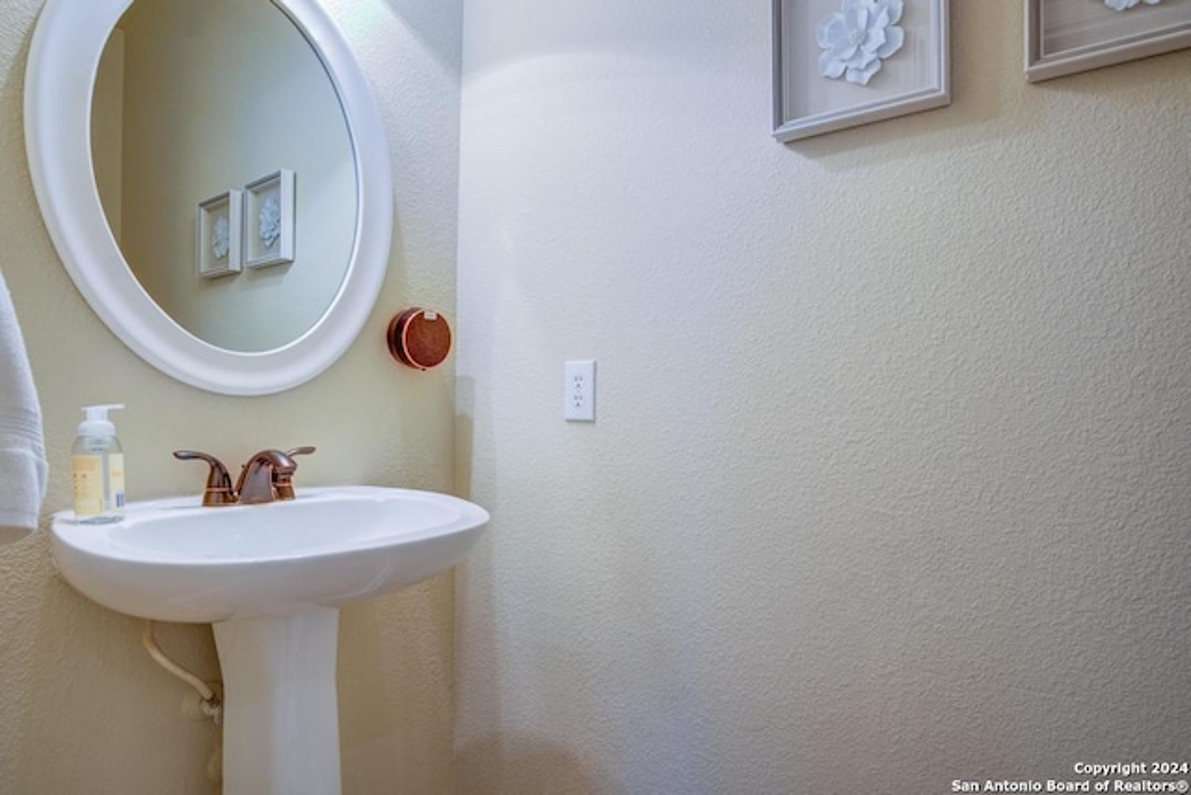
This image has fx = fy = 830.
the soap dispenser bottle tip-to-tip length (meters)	0.2
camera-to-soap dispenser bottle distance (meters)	1.2
